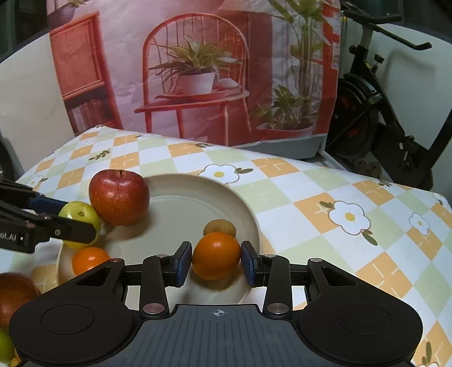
Q: Tap the red apple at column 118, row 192 on its right side, camera view. Does the red apple end up farther or closer, relative to the small orange at column 215, row 258?
A: Farther
Q: Would a block dropped immediately to the image-right of the small orange at column 215, row 258 crowd the space between the small orange at column 215, row 258 and the red apple?
A: No
